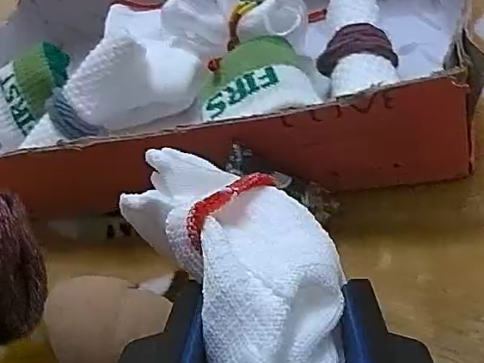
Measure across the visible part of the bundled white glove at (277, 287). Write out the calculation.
True span: about 3.0 cm
Edges: (203, 326), (338, 256)
Span in pixels = sqrt((338 - 203)^2 + (326 - 256)^2) = 152 px
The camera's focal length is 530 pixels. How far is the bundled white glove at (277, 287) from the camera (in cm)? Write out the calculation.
Distance = focal length * true span / span in pixels = 530 * 3.0 / 152 = 10.5 cm
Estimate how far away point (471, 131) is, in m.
0.18
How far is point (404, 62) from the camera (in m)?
0.24
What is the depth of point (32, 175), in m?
0.22
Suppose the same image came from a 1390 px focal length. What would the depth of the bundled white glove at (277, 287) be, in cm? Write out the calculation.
Distance = focal length * true span / span in pixels = 1390 * 3.0 / 152 = 27.4 cm
